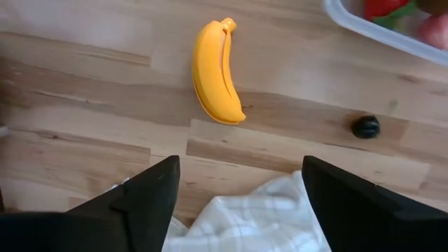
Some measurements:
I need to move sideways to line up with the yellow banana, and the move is 1.7 cm left.
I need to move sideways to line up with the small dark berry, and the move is 12.9 cm right.
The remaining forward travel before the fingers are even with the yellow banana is 10.5 cm.
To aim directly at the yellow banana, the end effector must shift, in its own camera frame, up.
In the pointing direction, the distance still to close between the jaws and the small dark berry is 11.7 cm.
